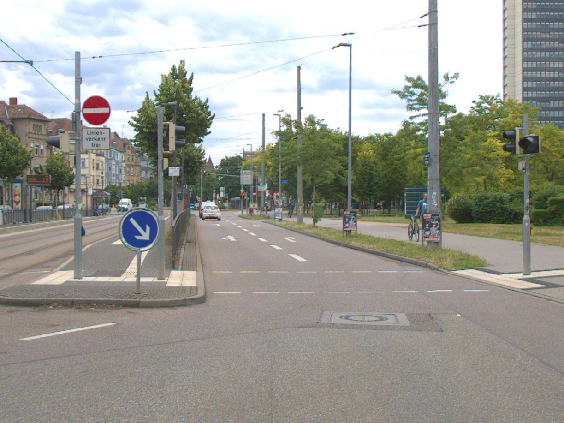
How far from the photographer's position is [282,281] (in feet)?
51.1

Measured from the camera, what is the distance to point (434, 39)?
80.1 feet

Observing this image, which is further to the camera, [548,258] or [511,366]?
[548,258]

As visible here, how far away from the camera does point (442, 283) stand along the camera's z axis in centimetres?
1515

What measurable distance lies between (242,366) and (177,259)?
40.1ft

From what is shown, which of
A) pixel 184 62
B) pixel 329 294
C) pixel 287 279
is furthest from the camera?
pixel 184 62

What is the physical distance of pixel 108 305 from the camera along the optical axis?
1130 centimetres

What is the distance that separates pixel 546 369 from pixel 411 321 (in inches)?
124

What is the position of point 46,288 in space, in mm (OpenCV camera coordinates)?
(-3983, 1233, 12655)

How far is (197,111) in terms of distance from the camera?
28819 mm

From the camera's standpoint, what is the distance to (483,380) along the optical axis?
6.79 metres

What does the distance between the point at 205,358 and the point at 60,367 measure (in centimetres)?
143

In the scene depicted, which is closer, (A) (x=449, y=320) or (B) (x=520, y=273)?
(A) (x=449, y=320)

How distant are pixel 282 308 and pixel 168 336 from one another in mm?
2950

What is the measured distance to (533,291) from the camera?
13.9 metres

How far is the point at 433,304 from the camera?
1218 centimetres

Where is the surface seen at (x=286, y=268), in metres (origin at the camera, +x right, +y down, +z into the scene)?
(0.10, 1.35, 18.50)

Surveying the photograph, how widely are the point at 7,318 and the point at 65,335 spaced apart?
1543 millimetres

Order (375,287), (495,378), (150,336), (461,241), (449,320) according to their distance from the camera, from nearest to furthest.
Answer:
(495,378) < (150,336) < (449,320) < (375,287) < (461,241)

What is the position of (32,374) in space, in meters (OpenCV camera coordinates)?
(-2.26, 1.40, 6.75)

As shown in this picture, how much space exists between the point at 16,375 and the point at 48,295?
4.76m

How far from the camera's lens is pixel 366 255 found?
23.5 metres

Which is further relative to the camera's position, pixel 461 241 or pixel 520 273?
pixel 461 241
